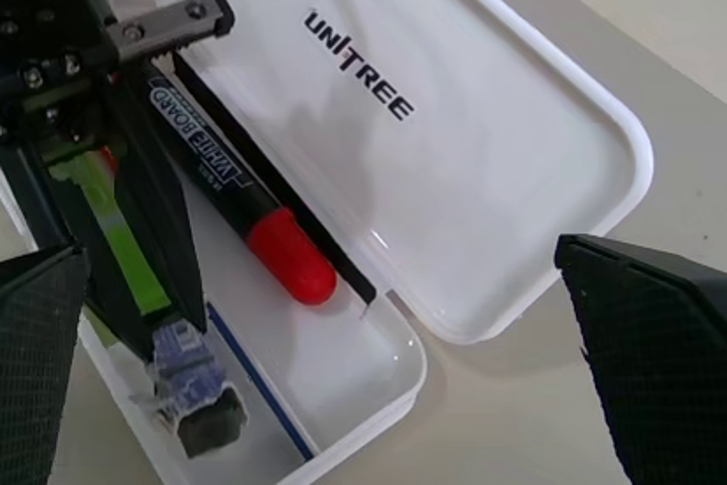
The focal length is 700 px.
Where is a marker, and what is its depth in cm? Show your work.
Pixel: (241, 199)
Edges: (210, 202), (248, 170)
Span in pixels = sqrt((248 - 210)^2 + (202 - 170)^2) = 50 px
Physical span: about 1.7 cm
Depth = focal length * physical span / span in pixels = 700 * 1.7 / 50 = 23.8 cm
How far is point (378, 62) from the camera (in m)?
0.23
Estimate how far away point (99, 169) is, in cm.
21.5
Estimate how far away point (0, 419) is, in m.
0.07
